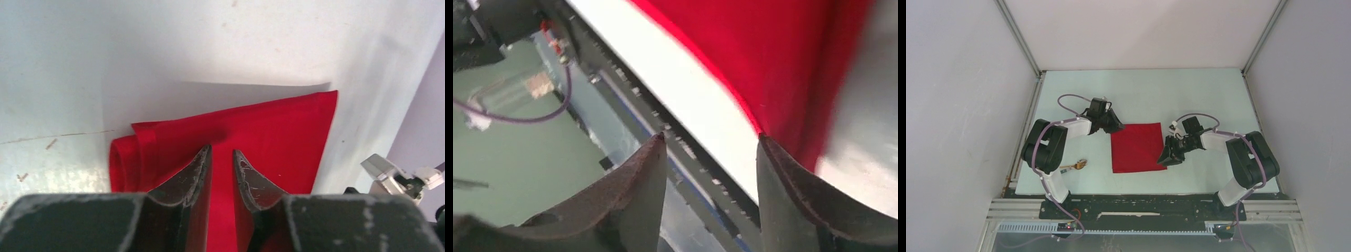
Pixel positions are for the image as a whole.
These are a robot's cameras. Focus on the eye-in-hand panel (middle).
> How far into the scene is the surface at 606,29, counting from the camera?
12.8 in
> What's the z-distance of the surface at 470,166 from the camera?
41.3 in
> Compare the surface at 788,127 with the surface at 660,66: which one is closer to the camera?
the surface at 788,127
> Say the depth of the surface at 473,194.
43.6 in
